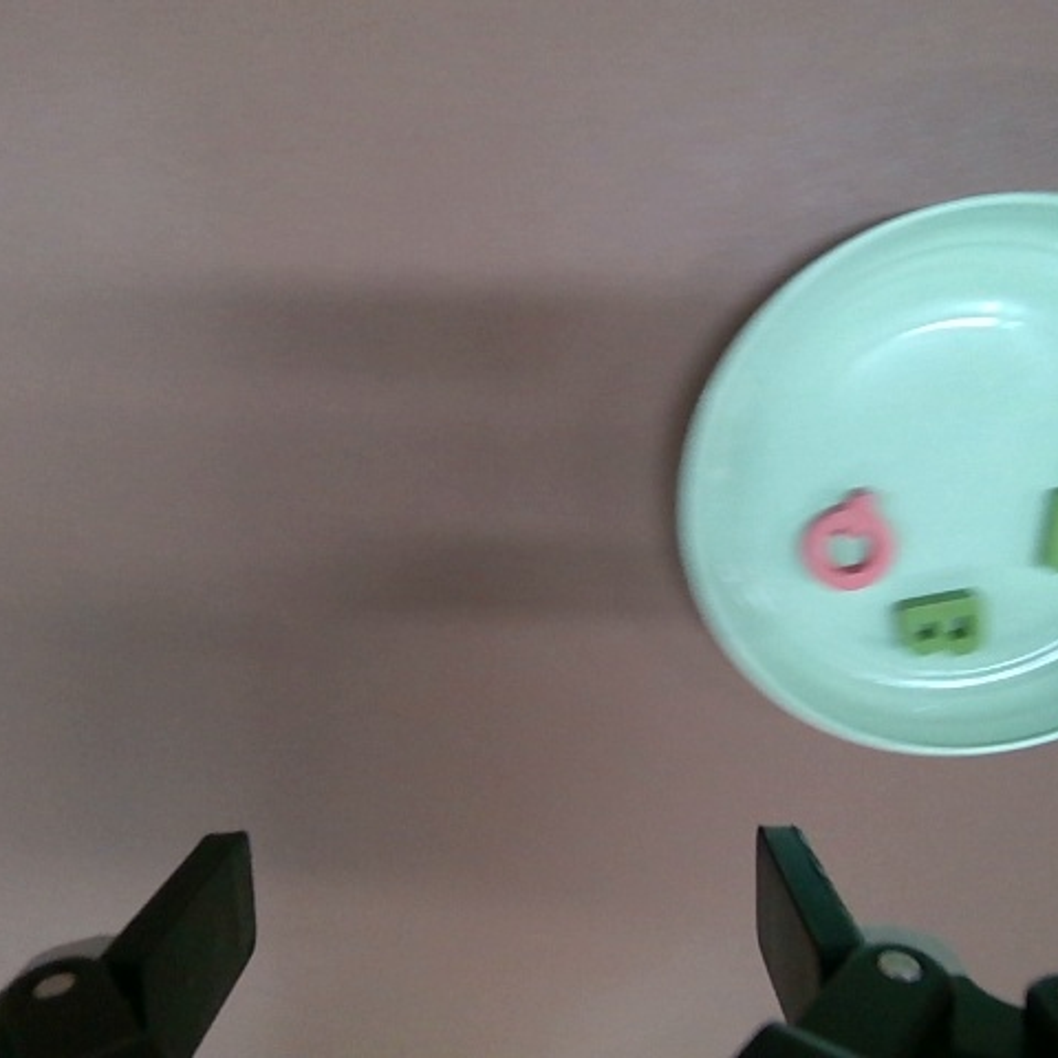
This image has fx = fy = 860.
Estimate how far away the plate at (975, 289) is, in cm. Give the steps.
Physical size ~ 19.7 cm
Edges: (968, 199), (968, 754)
Size in pixels = 754 - 199 = 555 px
Distance from the camera = focal length * physical size / size in pixels = 860 * 19.7 / 555 = 30.5 cm
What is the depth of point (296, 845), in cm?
39.6
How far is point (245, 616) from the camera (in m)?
0.360
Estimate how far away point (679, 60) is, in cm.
27.8
